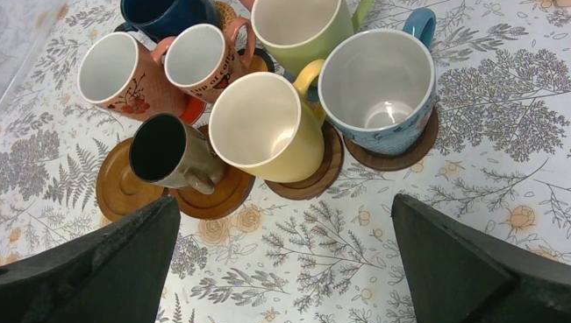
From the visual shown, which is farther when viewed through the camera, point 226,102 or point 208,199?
point 208,199

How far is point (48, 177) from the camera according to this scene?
20.87 inches

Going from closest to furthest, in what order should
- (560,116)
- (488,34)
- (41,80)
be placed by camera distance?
(560,116) → (488,34) → (41,80)

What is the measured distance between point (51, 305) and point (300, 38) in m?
0.349

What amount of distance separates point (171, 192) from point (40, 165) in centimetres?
25.2

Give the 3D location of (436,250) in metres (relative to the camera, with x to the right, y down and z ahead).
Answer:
(0.042, 0.025, 0.106)

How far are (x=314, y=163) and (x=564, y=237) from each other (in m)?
0.207

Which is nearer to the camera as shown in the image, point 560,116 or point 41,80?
point 560,116

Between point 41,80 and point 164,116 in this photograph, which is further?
point 41,80

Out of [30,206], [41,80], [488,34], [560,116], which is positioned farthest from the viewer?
[41,80]

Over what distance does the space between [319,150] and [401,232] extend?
0.205 metres

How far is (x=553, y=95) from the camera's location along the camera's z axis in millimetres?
323

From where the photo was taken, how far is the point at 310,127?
1.015 ft

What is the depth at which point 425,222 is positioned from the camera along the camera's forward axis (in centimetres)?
11.4

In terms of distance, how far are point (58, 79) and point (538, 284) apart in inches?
26.27

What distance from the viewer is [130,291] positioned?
10.5 centimetres

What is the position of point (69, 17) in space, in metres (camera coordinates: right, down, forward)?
(-0.354, -0.238, 0.615)

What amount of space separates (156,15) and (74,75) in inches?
7.97

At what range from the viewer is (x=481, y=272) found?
8.1 cm

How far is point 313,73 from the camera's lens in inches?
11.77

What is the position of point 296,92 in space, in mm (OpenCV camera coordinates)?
(8, -53, 289)

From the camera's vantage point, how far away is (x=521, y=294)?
0.068m

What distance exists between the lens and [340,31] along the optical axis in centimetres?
31.8
